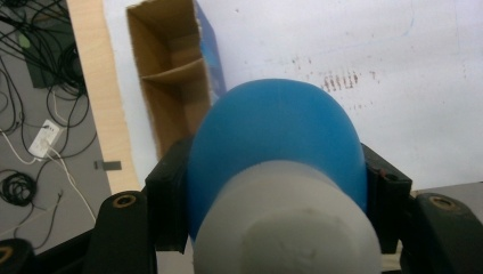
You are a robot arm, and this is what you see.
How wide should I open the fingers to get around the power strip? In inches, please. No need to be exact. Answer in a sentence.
The real width of the power strip is roughly 4 in.
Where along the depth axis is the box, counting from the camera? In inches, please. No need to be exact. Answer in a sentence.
The photo places the box at a depth of 14 in.
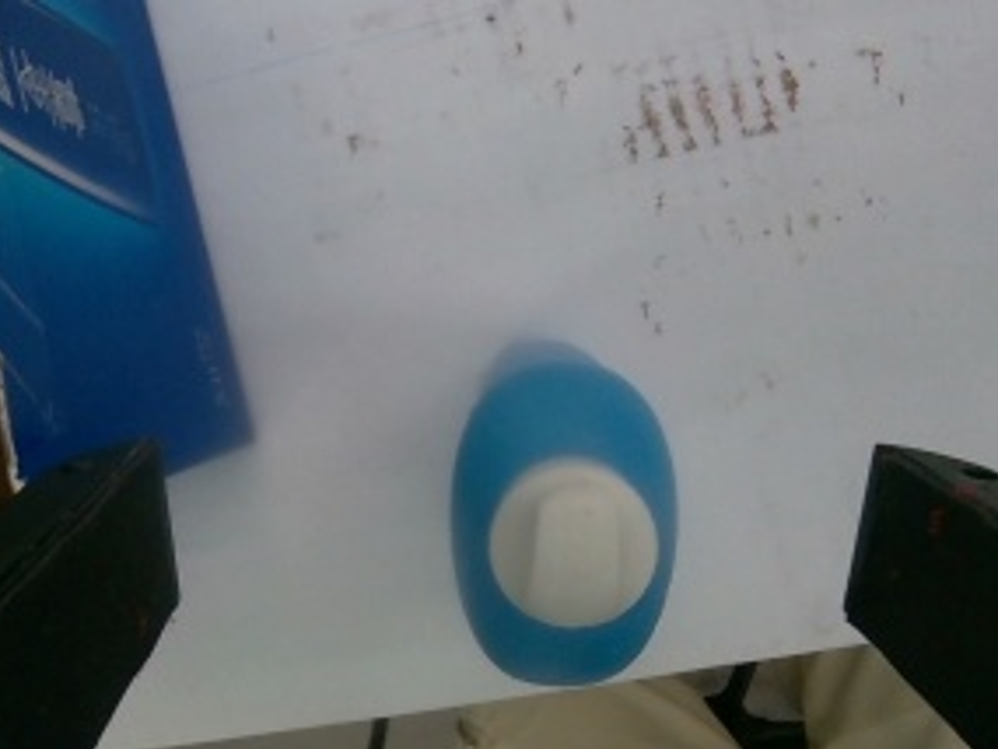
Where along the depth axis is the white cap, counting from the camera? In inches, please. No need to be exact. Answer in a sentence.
The photo places the white cap at a depth of 6 in.
